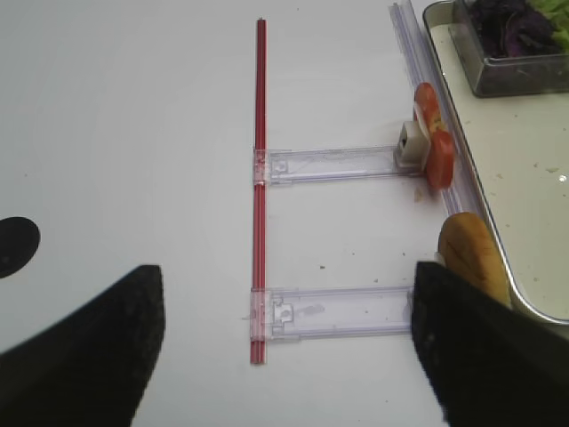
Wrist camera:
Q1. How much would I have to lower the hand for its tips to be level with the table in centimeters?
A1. 20.9

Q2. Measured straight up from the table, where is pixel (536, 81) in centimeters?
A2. 1.7

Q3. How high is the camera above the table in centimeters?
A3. 32.5

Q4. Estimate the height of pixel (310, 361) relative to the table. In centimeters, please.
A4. 0.0

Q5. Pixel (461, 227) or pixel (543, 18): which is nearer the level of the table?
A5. pixel (543, 18)

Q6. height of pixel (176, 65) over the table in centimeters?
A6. 0.0

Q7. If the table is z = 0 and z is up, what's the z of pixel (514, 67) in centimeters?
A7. 3.4

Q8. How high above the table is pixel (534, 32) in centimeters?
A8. 2.2

